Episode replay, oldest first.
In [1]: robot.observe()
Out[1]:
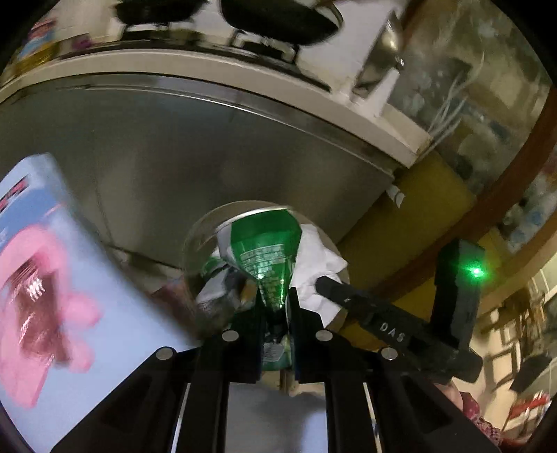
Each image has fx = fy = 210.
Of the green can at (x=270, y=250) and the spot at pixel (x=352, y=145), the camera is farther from the spot at pixel (x=352, y=145).
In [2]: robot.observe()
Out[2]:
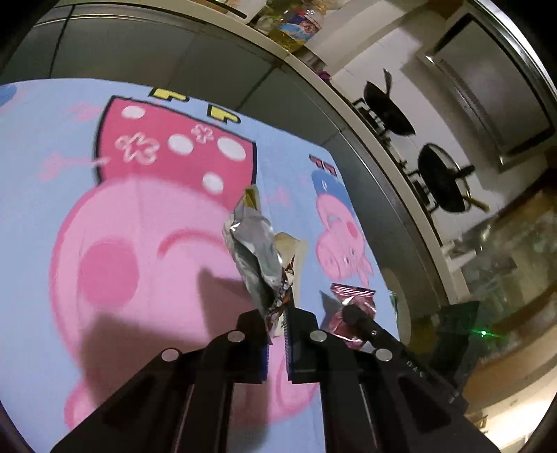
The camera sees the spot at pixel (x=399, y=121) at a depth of 64.2 centimetres.
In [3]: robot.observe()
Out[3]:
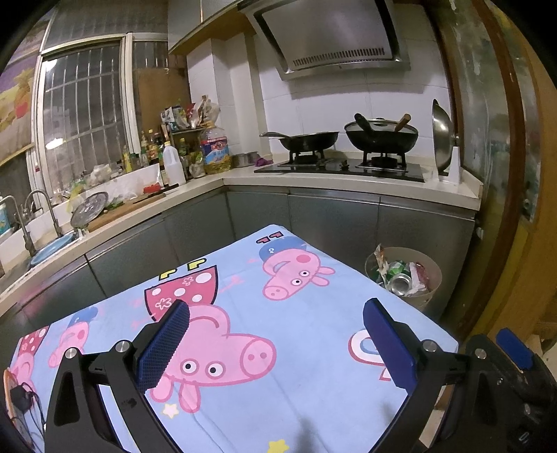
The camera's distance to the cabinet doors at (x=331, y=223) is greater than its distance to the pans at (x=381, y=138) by 17.2 centimetres.
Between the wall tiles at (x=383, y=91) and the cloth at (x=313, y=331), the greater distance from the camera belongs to the wall tiles.
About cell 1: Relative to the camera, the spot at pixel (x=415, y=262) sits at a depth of 33.9 centimetres.
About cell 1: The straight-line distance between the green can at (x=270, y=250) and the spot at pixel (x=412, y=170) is 44.5 centimetres.
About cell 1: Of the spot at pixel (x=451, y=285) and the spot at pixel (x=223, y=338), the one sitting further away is the spot at pixel (x=451, y=285).
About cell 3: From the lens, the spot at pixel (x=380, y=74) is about 77.7 centimetres away.
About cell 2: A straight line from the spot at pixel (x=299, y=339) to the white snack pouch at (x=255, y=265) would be 4.4 centimetres long.
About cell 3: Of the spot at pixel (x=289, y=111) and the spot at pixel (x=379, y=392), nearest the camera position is the spot at pixel (x=379, y=392).
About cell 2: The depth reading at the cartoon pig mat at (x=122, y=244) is 11.7 centimetres.
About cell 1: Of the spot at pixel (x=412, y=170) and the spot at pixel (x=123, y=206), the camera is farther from the spot at pixel (x=123, y=206).
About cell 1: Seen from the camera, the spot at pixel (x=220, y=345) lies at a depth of 7.3 centimetres.
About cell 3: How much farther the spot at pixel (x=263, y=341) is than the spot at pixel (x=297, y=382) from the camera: 6.8 centimetres.
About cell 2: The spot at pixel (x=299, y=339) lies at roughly 8.4 centimetres from the camera.
